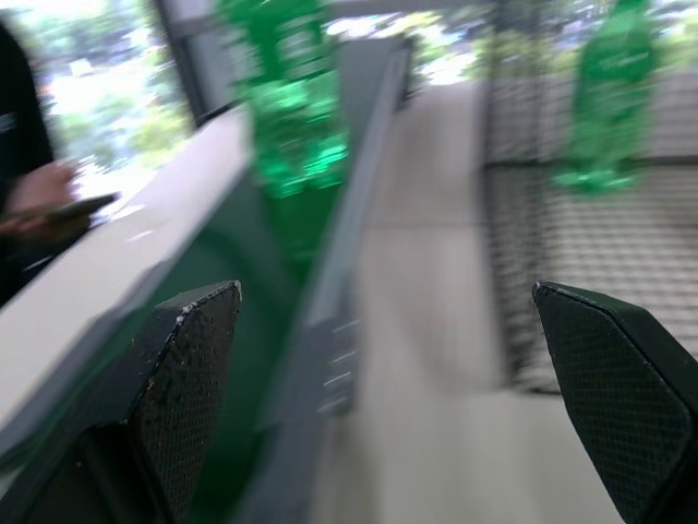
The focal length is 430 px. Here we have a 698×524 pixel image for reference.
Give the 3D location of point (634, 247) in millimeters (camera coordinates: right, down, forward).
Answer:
(204, -12, 305)

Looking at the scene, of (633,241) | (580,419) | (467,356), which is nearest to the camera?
(580,419)

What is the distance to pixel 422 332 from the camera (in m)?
0.260

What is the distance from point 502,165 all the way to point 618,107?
0.375ft

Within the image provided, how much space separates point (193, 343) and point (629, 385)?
71mm

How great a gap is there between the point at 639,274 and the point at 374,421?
0.670 ft

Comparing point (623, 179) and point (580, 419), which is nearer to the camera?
point (580, 419)

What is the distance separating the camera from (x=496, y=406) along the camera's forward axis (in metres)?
0.215

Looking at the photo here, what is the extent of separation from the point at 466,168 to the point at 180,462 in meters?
0.399

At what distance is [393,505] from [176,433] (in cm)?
14.8

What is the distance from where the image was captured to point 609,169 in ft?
1.141

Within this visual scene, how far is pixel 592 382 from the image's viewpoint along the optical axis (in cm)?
7.8

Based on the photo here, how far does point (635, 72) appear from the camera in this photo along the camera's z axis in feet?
0.994

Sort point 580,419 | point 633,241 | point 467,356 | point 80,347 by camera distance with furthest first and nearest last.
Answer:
point 633,241 > point 467,356 > point 80,347 > point 580,419

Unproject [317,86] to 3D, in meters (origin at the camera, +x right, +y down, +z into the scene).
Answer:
(-0.017, -0.099, 0.239)

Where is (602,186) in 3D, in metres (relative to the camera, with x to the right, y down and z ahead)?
(0.212, -0.066, 0.358)

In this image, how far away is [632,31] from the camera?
29.8 centimetres

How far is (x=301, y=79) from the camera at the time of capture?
0.234 meters

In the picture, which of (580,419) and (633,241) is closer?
(580,419)

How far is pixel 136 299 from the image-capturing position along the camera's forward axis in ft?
0.659

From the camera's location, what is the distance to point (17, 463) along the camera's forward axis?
138 mm

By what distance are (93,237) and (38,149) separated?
1.385ft

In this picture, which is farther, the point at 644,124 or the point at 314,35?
the point at 644,124
